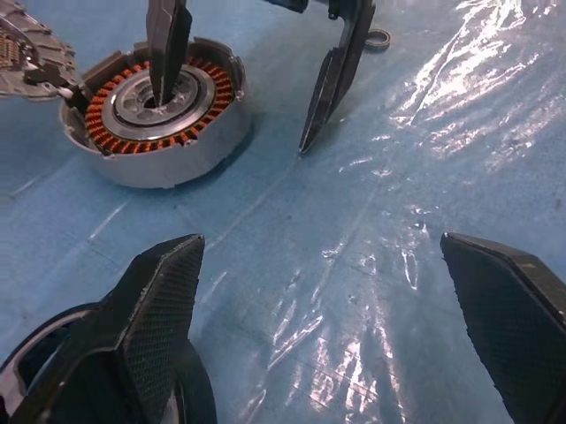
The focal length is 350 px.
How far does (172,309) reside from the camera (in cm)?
7.9

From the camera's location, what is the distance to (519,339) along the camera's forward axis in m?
0.07

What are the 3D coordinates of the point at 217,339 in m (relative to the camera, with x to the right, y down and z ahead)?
(-0.027, 0.050, 0.138)

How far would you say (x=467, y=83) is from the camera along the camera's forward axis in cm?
20.6

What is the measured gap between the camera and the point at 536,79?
20.3 cm

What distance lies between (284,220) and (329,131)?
0.06 metres

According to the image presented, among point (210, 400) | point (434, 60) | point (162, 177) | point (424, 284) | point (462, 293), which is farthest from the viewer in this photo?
point (434, 60)

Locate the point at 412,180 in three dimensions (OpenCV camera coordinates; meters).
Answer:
(0.063, -0.017, 0.171)

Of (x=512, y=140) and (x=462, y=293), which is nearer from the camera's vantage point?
(x=462, y=293)

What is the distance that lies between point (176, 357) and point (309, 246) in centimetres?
8.7

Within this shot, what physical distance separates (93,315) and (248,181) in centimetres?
12.1

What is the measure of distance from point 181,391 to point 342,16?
0.17 meters

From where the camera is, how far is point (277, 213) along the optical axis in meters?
0.17

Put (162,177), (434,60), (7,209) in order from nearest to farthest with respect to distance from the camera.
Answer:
(162,177), (7,209), (434,60)

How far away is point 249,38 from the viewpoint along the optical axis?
0.814ft

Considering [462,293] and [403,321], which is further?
[403,321]

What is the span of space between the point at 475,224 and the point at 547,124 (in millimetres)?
81

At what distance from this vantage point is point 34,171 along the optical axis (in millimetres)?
198

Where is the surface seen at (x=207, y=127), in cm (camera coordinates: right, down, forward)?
(-3.6, -4.0, 15.7)

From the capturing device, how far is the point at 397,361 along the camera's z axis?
0.13 metres

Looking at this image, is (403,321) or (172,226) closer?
(403,321)

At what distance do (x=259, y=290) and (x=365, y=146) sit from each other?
96 millimetres

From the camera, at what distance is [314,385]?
0.13m
